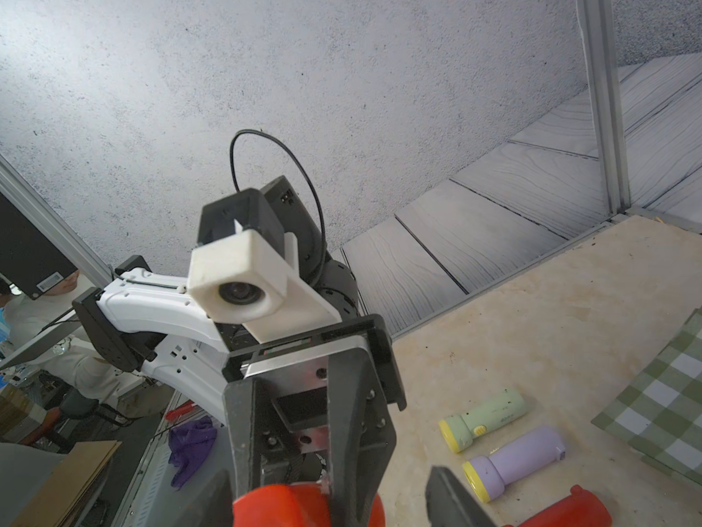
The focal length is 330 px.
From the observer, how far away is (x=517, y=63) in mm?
614

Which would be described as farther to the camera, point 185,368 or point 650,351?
point 650,351

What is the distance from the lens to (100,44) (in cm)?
52.0

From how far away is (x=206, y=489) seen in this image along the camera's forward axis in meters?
0.077

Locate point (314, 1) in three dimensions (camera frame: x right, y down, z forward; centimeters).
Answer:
(-6.1, -38.4, 54.3)

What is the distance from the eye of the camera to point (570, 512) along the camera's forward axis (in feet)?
1.076

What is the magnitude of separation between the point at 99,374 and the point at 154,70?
109.9 centimetres

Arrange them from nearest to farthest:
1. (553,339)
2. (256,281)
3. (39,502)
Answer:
(256,281)
(553,339)
(39,502)

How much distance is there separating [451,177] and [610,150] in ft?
0.970

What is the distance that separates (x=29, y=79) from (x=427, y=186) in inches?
27.69

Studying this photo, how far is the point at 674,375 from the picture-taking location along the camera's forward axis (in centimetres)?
39.8

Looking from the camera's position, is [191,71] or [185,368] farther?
[191,71]

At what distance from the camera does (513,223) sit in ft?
2.339

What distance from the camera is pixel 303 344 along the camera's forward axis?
0.587ft

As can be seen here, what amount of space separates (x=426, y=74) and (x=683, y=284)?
1.627 ft

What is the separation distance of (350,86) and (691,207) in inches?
23.90

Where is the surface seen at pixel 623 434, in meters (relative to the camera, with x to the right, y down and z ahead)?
(0.308, 0.182, 0.372)

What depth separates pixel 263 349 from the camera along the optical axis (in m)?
0.190

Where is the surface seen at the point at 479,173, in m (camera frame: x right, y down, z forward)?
(0.253, -0.162, 0.674)

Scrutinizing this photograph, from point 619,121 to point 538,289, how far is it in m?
0.319

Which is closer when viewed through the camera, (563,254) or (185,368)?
(185,368)

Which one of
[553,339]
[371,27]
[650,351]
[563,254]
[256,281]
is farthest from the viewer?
[563,254]

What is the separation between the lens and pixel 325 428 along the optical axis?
187 millimetres
